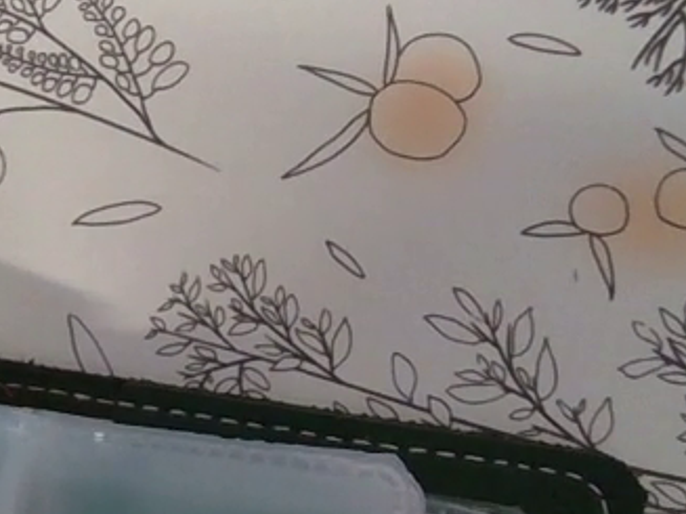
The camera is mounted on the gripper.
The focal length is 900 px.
The estimated depth of the surface at 456,91 from the camera is 109 millimeters.
Along the camera's viewing axis, the surface at 185,177 is 108 millimeters out.
From the viewpoint of this photo, the surface at 454,257 is 107 millimeters away.
